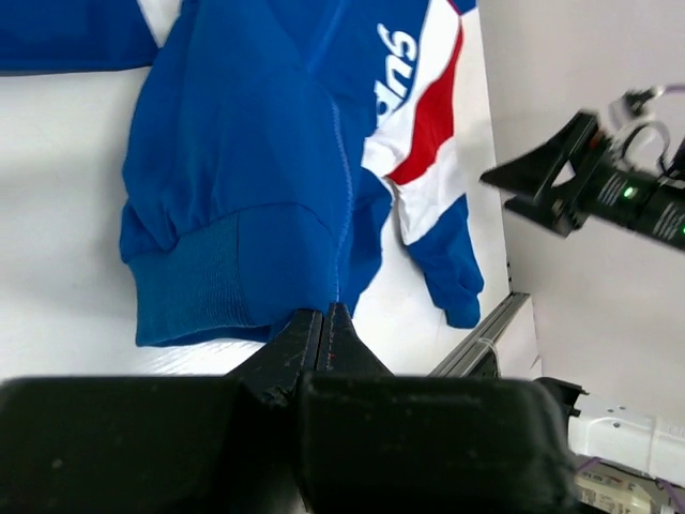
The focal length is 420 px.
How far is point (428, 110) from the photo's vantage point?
16.75 inches

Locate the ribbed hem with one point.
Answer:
[203,289]

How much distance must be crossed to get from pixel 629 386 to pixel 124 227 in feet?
2.828

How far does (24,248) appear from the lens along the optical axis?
22.8cm

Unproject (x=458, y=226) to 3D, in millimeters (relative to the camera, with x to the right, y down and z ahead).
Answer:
(154, -46, 560)

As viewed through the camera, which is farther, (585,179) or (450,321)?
(450,321)

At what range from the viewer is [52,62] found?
22.7cm

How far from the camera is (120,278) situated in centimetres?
26.6

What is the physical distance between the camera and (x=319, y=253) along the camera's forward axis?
0.159m

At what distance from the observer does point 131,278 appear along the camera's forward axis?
10.63 inches

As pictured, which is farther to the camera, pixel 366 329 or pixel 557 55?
pixel 557 55

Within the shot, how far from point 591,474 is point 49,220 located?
95.3 centimetres

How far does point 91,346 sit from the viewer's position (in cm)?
25.4

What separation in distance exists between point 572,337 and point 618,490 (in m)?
0.285

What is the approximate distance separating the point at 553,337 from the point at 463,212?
406 mm

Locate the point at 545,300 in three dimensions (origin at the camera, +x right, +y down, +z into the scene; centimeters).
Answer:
(39.2, 7.6, 80.8)

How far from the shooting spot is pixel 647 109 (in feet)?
1.431

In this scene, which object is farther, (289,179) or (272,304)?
(289,179)
